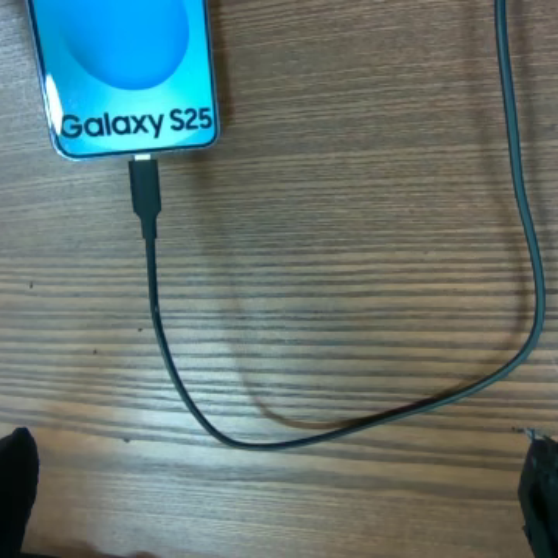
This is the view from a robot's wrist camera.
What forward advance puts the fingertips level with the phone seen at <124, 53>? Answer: 158 millimetres
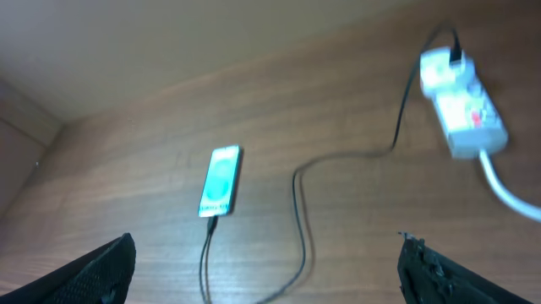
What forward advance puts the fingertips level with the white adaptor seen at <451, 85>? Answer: 344 millimetres
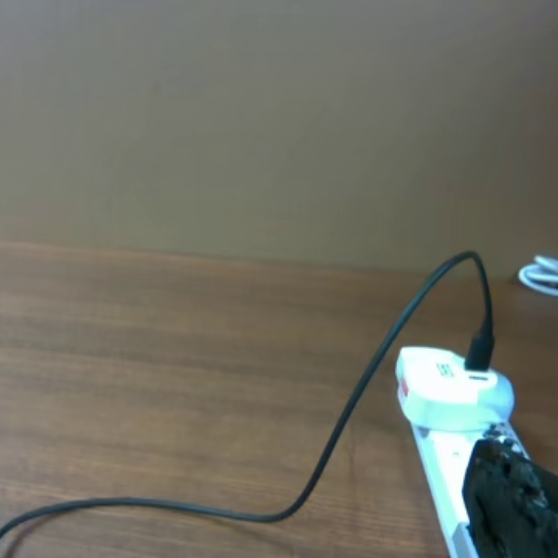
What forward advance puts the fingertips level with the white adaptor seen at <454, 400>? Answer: 191 millimetres
